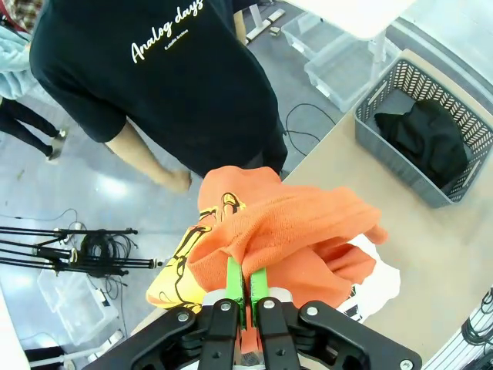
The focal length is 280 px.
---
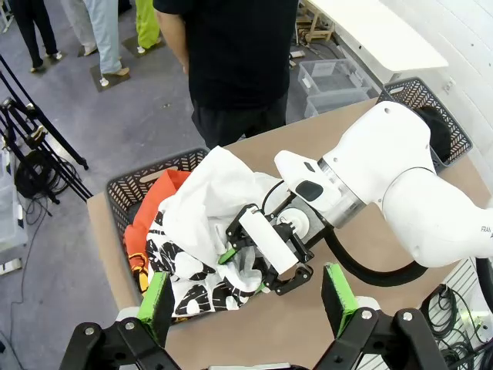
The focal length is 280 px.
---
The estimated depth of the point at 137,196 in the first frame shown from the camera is 187 cm.
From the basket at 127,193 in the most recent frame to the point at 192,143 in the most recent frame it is 121 cm.
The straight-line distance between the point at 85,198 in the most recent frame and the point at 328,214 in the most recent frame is 145 cm.
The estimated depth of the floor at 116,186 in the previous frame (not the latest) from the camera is 196 cm.
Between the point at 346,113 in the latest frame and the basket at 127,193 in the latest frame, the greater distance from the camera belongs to the point at 346,113 in the latest frame.
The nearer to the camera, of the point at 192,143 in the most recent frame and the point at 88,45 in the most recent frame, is the point at 192,143 in the most recent frame.
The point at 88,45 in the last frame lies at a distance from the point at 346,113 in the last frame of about 236 cm.
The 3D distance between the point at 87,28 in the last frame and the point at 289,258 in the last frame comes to 255 cm.
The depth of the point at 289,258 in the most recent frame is 28 cm.
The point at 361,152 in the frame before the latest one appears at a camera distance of 64 cm.
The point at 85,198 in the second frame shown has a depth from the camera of 138 cm.
